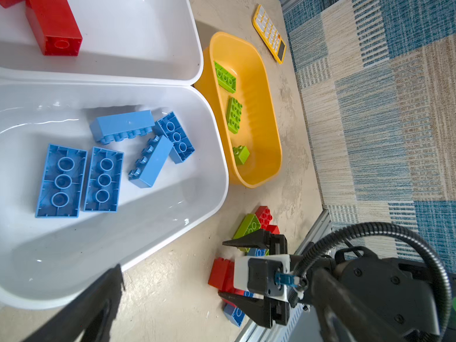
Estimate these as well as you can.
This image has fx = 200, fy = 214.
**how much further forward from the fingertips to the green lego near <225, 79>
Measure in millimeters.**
363

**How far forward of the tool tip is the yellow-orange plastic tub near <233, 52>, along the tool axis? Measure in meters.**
0.368

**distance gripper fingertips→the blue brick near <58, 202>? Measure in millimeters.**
176

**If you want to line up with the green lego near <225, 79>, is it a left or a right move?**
right

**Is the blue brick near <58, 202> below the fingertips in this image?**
no

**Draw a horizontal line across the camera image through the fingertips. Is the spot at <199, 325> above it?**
no

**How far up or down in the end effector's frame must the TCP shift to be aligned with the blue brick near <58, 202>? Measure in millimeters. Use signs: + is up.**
-21

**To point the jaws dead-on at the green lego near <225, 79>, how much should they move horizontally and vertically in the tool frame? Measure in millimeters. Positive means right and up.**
(22, 63)

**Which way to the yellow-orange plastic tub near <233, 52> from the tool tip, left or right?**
right

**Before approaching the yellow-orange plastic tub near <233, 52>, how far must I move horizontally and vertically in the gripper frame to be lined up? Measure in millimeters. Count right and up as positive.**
(36, 106)

